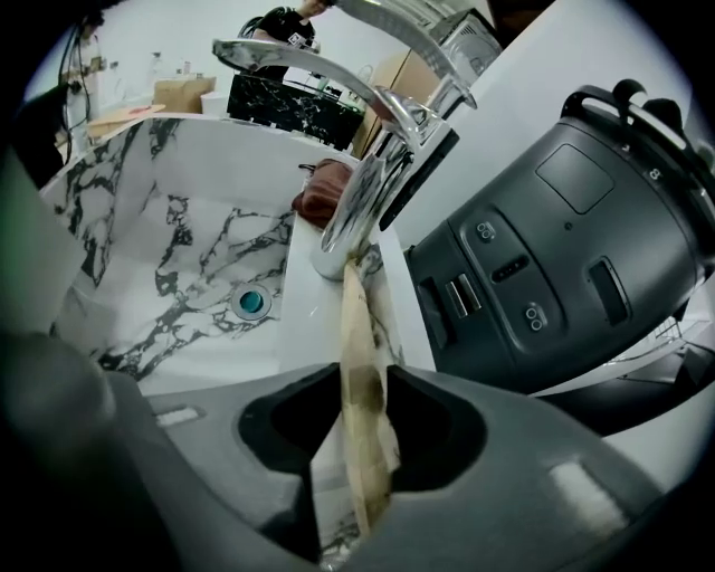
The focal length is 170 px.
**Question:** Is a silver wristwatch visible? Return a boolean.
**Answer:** false

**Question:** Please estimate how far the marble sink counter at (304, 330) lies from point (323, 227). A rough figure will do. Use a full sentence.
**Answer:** A straight line from the marble sink counter at (304, 330) to point (323, 227) would be 12cm long.

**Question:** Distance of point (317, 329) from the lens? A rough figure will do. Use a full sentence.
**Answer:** Point (317, 329) appears at a camera distance of 14cm.

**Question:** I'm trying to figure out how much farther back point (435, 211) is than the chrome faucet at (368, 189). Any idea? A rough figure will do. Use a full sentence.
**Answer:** The range offset of point (435, 211) beyond the chrome faucet at (368, 189) is 56cm.

